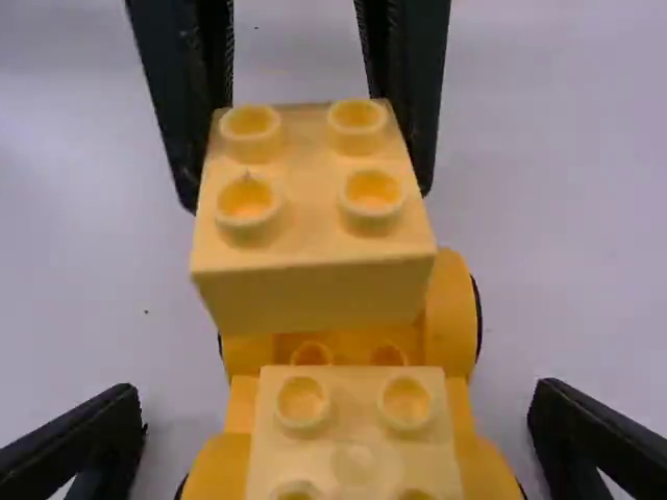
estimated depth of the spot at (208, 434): 4 inches
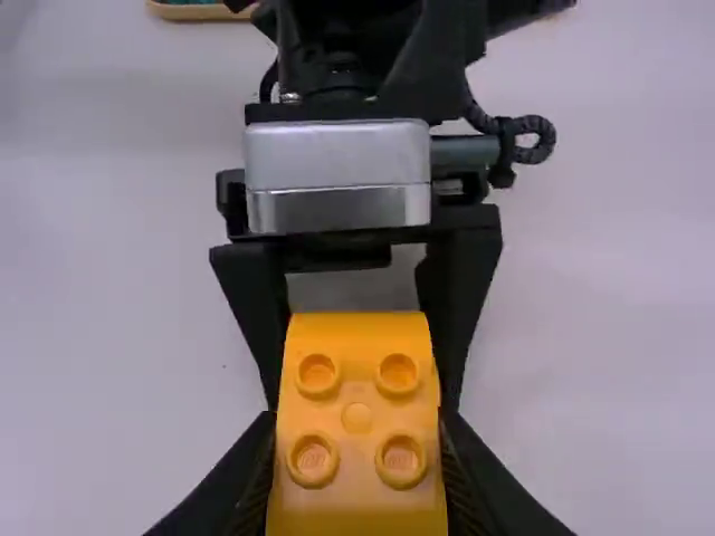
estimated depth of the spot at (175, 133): 12 inches
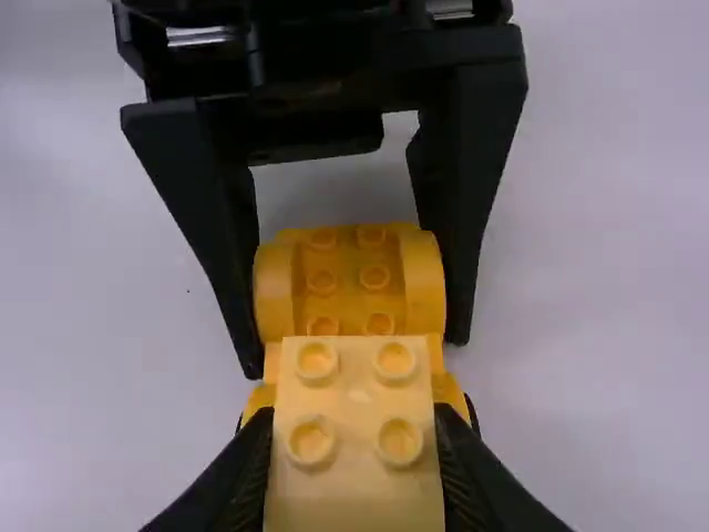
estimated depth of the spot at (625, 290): 6 inches
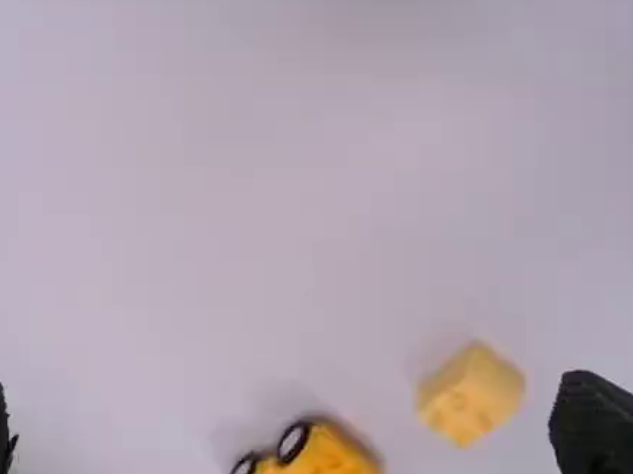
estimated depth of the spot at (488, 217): 11 inches
